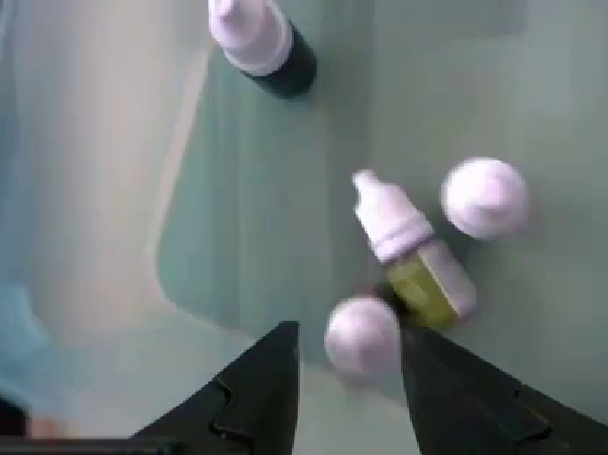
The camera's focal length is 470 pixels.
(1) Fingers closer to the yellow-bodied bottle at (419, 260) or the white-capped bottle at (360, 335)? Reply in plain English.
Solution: Of the white-capped bottle at (360, 335) and the yellow-bodied bottle at (419, 260), the one the claw is nearest to is the white-capped bottle.
